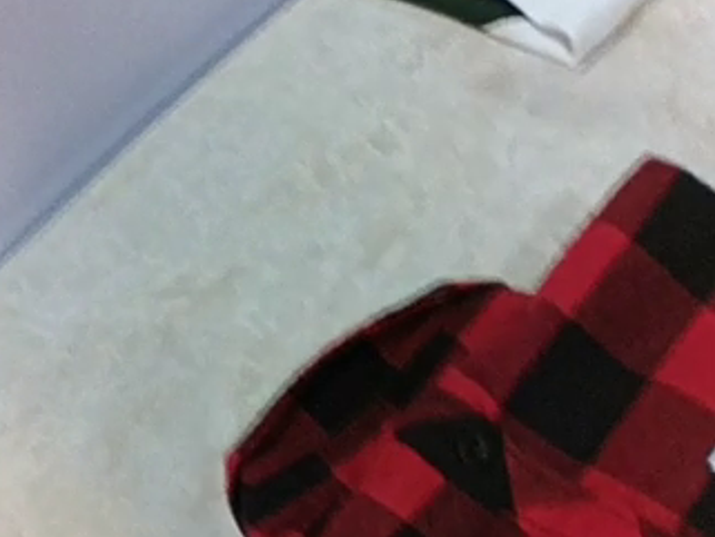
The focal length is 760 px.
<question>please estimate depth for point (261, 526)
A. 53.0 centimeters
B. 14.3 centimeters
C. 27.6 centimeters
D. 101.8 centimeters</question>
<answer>C. 27.6 centimeters</answer>
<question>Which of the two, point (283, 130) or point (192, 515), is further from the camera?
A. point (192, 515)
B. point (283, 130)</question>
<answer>B. point (283, 130)</answer>
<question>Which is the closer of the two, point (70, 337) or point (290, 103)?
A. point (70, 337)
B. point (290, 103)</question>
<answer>A. point (70, 337)</answer>
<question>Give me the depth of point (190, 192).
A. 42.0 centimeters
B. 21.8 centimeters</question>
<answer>A. 42.0 centimeters</answer>
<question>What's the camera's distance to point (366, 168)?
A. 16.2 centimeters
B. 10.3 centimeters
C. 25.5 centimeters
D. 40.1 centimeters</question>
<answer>D. 40.1 centimeters</answer>
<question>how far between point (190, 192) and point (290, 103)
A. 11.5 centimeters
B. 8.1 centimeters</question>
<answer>B. 8.1 centimeters</answer>
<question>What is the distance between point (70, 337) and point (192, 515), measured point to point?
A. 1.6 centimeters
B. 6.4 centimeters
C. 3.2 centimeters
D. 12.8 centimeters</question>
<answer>D. 12.8 centimeters</answer>
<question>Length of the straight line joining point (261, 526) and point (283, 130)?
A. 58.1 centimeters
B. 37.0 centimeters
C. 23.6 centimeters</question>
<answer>C. 23.6 centimeters</answer>
